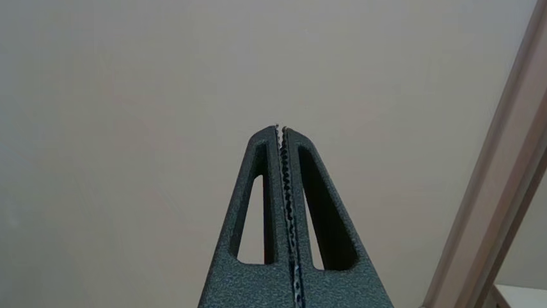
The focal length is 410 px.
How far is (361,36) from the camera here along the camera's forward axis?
49.8cm

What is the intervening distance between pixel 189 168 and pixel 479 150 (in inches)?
15.17

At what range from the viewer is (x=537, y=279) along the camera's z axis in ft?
1.993

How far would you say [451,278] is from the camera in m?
0.631

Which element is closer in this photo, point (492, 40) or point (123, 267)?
point (492, 40)

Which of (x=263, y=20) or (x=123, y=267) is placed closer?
(x=263, y=20)

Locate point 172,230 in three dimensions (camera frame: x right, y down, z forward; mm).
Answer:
(-151, 114, 601)

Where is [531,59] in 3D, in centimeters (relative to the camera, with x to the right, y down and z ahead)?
(29.9, -10.9, 50.3)

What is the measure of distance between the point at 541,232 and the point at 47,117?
0.678m

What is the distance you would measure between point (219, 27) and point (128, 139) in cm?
19.2

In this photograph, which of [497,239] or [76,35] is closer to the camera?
[76,35]

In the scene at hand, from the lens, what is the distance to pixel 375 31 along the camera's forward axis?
496mm

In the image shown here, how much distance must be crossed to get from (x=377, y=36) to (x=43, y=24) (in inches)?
15.79

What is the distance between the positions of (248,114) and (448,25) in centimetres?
25.6

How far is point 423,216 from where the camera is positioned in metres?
0.600

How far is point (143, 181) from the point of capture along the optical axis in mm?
567

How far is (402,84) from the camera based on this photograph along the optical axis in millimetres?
522

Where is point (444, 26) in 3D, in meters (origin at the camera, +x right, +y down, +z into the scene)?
(0.197, -0.148, 0.496)

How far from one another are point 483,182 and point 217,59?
0.384 m

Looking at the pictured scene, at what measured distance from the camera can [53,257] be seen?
615mm

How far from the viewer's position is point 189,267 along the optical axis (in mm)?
629
